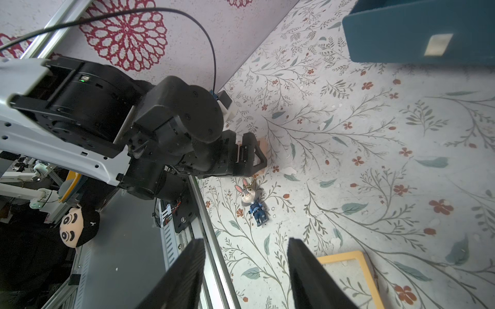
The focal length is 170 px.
Q1. Give me the fingertip distance to the small bunny toy @ x=253, y=203. [cm] A rough figure will do. Number only.
A1. 22

